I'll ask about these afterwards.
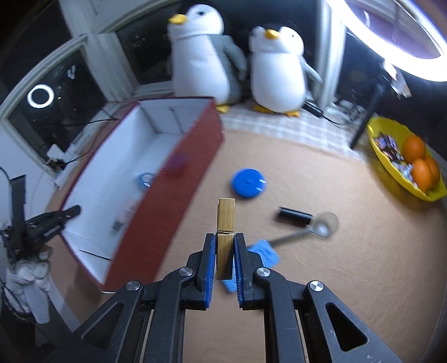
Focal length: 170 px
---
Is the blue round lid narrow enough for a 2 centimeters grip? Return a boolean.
false
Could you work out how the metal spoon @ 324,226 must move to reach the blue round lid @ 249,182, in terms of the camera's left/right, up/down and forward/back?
11.2 centimeters left, 6.7 centimeters up, 4.3 centimeters forward
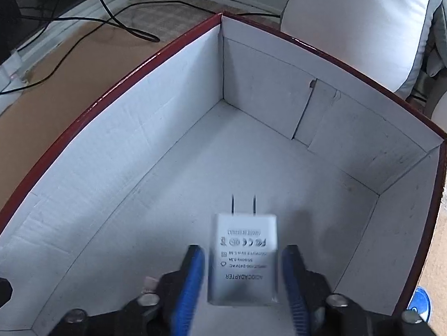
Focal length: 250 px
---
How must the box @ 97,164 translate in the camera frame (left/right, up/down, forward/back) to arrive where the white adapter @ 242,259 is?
9.6 centimeters right, 4.6 centimeters down, 3.9 centimeters back
